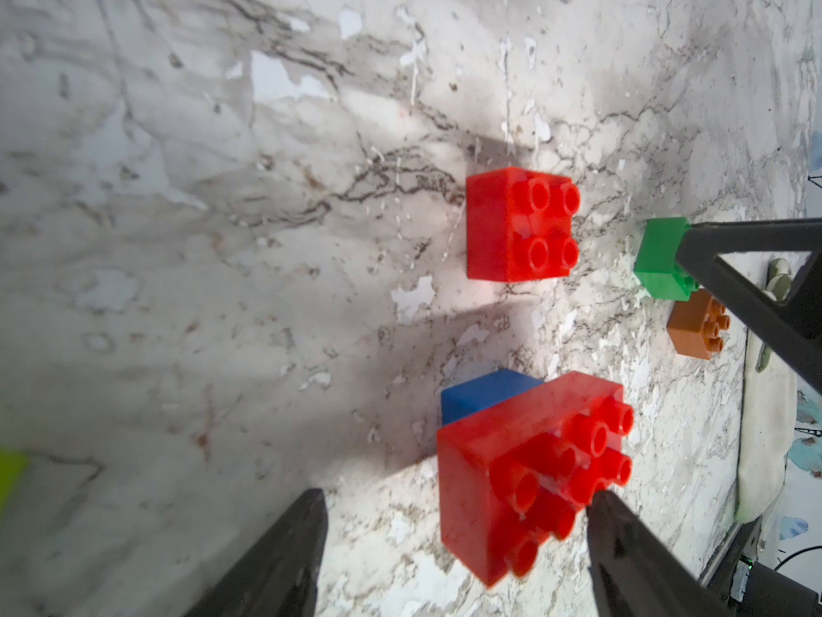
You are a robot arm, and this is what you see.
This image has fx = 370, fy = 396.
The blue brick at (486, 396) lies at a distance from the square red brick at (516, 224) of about 2 inches.
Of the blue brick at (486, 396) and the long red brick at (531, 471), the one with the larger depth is the blue brick.
